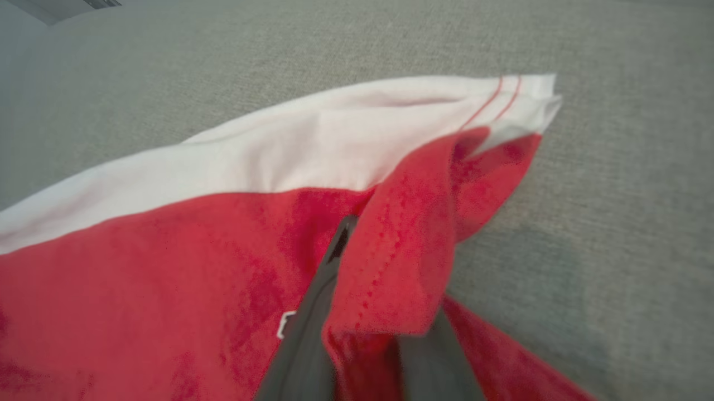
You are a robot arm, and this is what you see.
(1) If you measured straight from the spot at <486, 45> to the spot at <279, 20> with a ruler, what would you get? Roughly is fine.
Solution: 5 inches
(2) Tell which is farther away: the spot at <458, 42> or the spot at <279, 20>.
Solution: the spot at <279, 20>
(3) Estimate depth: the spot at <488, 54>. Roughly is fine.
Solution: 5 inches
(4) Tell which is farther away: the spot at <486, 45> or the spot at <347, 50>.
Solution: the spot at <347, 50>
